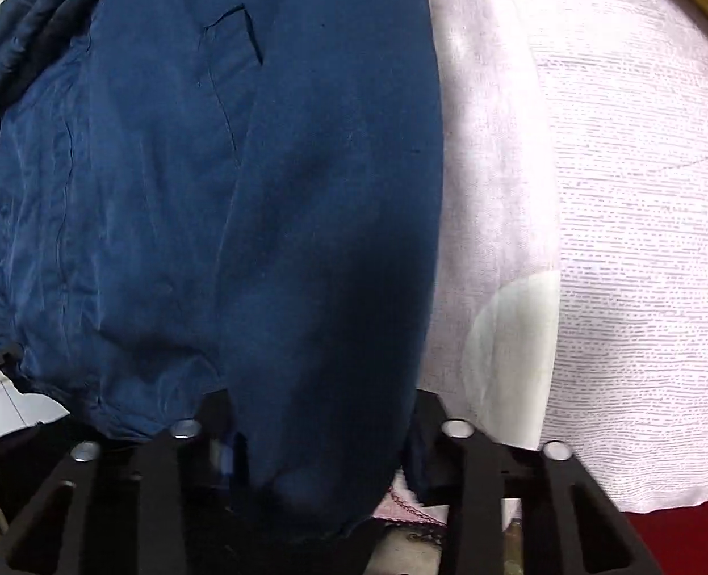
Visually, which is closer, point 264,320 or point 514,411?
point 264,320

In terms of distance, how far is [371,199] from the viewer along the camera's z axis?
0.09 metres

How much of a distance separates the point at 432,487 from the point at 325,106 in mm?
102

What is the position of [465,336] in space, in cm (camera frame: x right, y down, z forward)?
(5.0, 2.2, 14.9)

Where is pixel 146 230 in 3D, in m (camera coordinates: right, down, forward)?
(-0.105, -0.029, 0.152)

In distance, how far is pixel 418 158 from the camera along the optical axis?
8.8cm

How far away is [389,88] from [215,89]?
0.10 meters

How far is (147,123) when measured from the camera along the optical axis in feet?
0.48

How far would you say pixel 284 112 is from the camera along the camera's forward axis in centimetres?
9.3

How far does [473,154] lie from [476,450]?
0.12m

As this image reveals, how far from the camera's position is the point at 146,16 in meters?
0.14

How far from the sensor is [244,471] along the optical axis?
9.1 centimetres

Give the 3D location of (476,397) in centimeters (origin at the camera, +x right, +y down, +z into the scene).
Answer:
(5.6, 5.0, 14.7)

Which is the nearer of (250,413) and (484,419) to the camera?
(250,413)

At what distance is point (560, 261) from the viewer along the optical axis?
0.12 metres

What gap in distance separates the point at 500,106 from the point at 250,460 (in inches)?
6.51

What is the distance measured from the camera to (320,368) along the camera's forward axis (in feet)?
0.30

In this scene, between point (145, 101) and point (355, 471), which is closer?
point (355, 471)

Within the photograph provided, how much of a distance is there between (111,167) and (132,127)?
2.8cm

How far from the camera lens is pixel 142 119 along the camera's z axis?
0.15 meters

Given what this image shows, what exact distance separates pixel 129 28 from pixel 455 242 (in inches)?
9.44
